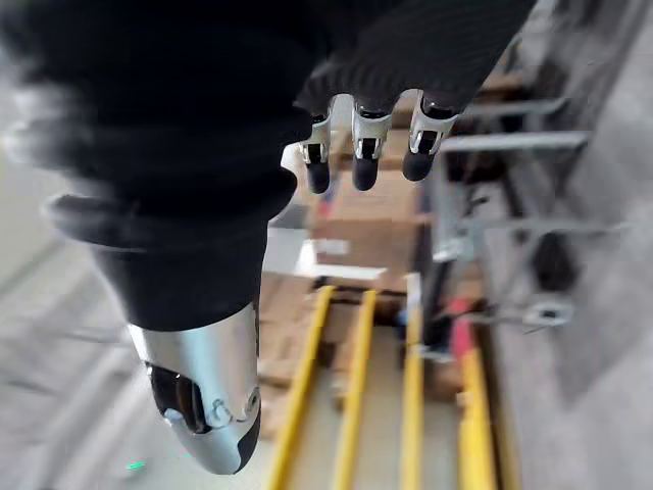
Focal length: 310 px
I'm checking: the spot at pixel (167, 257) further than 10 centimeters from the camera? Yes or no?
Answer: no
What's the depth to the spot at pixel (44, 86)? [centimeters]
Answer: 4.2 centimeters
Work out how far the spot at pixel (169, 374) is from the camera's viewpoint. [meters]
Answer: 0.108 meters
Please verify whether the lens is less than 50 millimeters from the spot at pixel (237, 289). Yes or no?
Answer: no
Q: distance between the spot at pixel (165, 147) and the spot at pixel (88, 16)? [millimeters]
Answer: 17 millimeters
